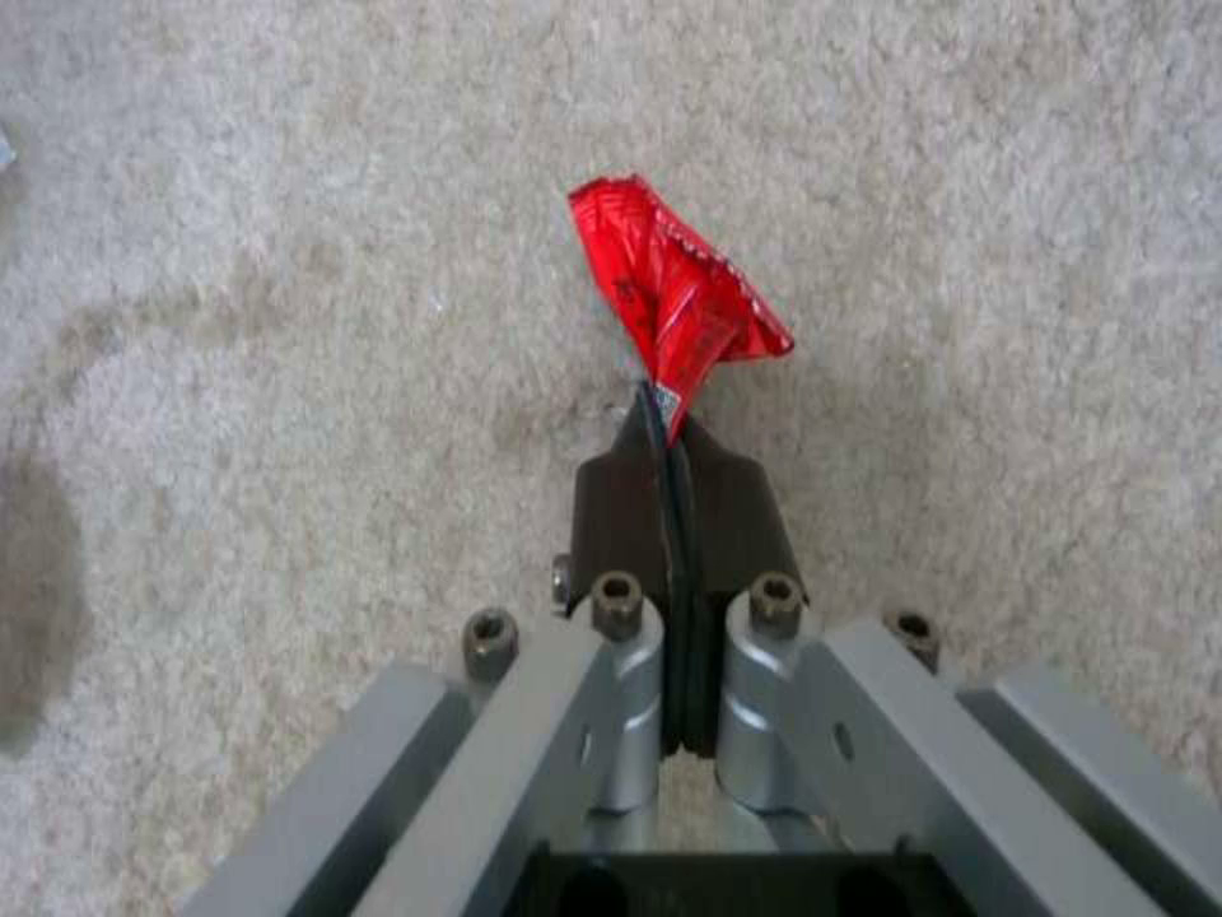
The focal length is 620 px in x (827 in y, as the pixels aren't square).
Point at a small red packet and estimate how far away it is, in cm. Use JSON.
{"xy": [689, 310], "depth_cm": 12.3}
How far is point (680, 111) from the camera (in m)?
0.139
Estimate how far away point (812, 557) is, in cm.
13.5
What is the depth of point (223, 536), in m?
0.147
